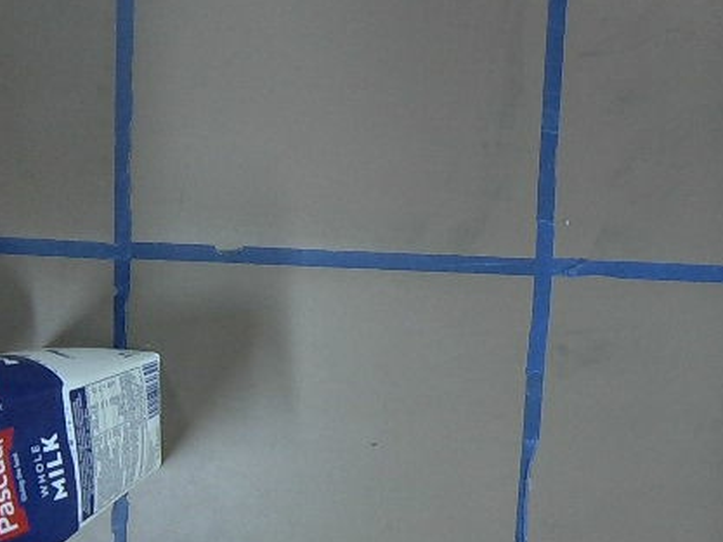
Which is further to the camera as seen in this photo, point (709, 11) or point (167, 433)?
point (167, 433)

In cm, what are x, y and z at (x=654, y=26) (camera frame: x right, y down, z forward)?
(16.3, -13.6, 45.0)

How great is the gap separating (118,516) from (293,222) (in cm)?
21.0

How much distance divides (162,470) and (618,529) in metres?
0.28

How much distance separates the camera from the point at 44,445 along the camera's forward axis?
35.7 centimetres

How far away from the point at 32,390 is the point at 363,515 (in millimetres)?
212

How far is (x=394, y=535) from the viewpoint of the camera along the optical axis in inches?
18.79

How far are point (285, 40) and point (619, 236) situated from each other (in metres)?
0.22

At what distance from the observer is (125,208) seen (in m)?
0.48

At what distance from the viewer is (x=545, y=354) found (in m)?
0.46

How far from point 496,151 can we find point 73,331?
0.27 m

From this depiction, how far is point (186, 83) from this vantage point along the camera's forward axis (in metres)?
0.47

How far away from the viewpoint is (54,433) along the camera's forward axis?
14.35 inches

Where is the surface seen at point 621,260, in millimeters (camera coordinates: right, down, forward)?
(149, -6, 457)

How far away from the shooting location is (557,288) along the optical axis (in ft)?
1.51

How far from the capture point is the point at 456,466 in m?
0.47

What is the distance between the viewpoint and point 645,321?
458mm

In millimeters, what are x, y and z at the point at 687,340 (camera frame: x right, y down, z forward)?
(188, 40, 456)
